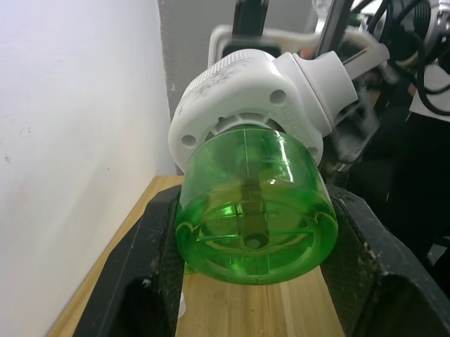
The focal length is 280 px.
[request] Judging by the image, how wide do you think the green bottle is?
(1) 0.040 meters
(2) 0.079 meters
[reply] 1
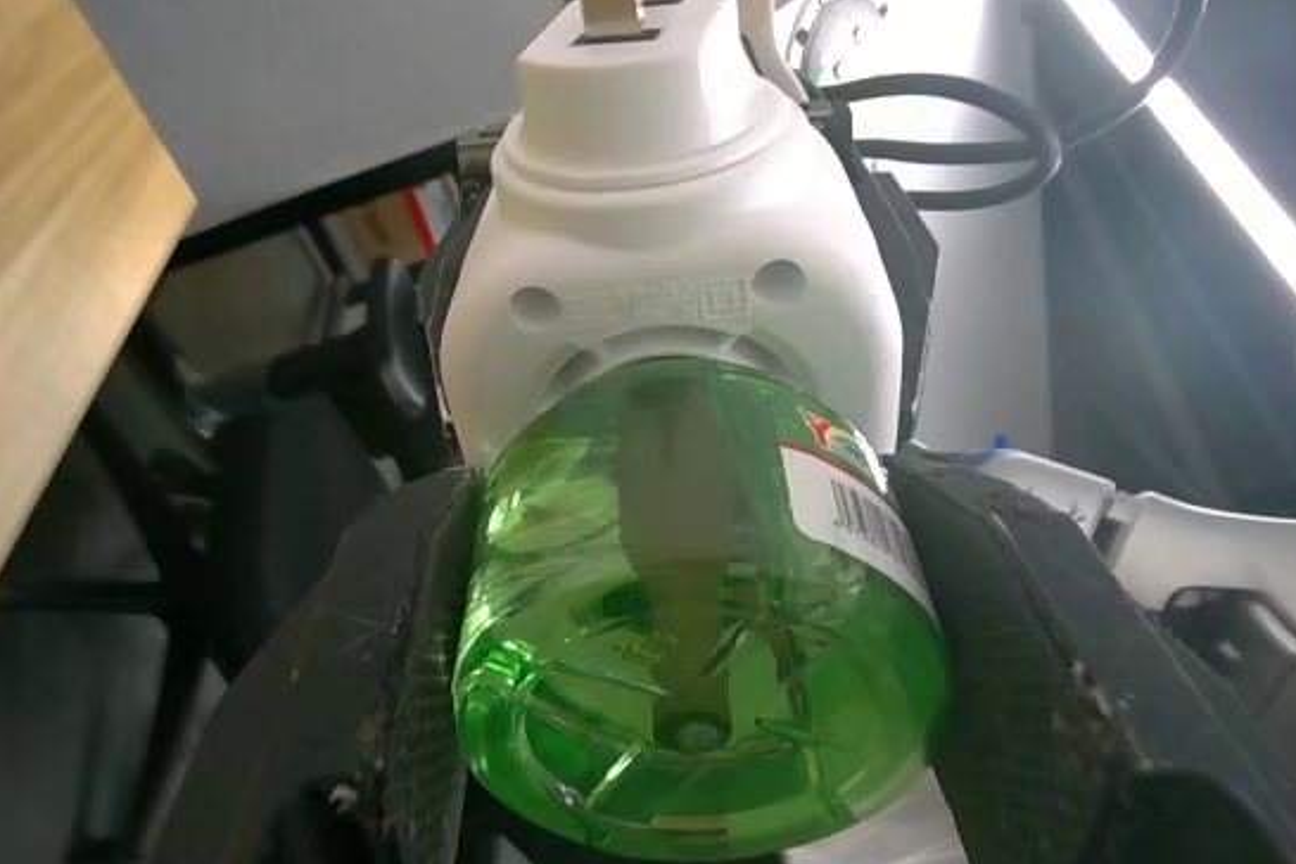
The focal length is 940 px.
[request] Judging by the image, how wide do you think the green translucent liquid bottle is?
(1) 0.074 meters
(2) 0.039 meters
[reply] 2
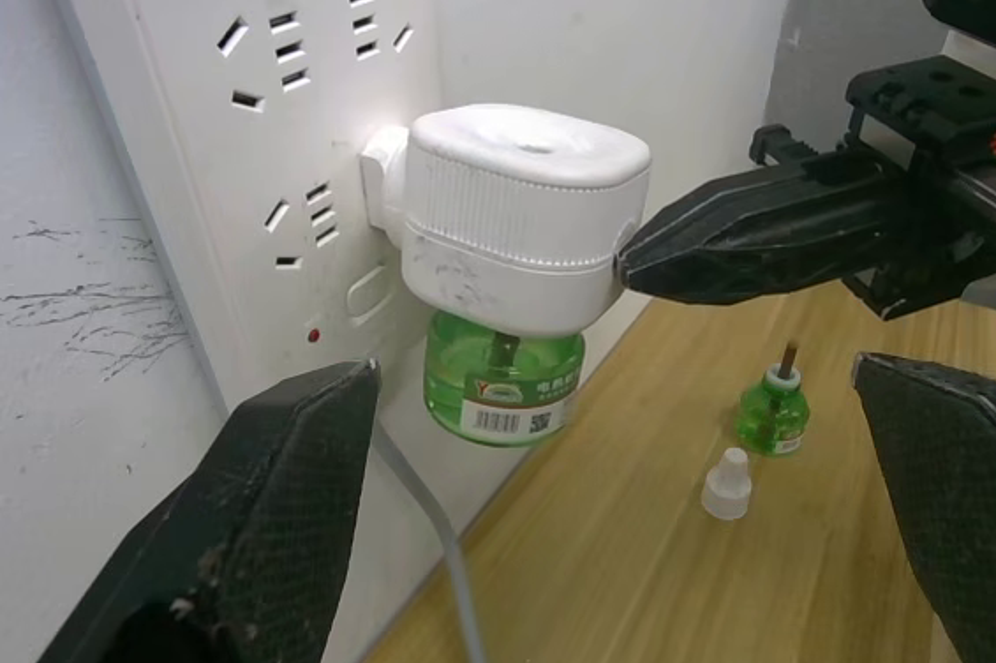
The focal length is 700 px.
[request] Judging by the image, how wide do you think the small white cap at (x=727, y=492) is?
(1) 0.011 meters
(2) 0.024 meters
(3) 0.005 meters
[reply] 2
